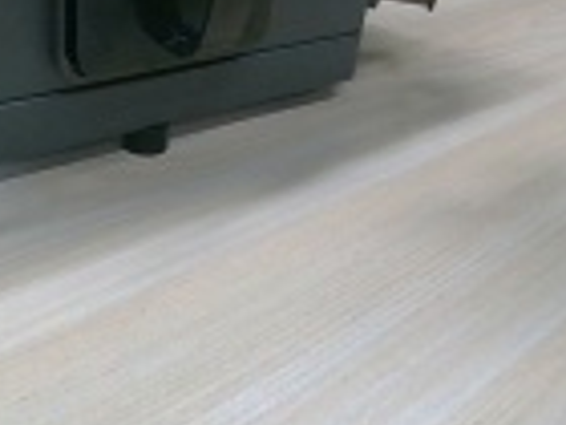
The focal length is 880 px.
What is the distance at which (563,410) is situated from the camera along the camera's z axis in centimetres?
21.2

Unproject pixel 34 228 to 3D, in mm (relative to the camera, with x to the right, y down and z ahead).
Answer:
(-72, 5, 248)

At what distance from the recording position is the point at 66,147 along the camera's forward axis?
27.8 cm

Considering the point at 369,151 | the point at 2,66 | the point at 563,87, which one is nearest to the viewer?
the point at 2,66

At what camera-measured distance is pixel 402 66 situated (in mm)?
420

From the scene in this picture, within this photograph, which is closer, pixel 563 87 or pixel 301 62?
pixel 301 62

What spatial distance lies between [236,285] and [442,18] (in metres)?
0.320

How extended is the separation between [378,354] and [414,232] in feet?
0.216

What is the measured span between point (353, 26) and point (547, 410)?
19.0cm

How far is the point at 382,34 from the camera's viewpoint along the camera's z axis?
0.462 m

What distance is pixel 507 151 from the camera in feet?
1.137

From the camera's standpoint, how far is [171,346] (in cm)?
21.1

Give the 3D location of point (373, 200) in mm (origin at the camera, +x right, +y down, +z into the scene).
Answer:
(29, -4, 294)

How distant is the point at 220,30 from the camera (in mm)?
263

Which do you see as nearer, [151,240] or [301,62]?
[151,240]

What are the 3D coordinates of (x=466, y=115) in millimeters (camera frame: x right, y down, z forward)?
(76, -41, 373)

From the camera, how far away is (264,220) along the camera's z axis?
271mm

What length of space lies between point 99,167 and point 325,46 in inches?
4.39

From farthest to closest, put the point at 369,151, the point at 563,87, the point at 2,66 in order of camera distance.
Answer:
the point at 563,87 → the point at 369,151 → the point at 2,66

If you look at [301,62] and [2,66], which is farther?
[301,62]

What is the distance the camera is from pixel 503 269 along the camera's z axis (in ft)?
0.875

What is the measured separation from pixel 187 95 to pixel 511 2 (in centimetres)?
32.6

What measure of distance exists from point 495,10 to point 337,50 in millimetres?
218
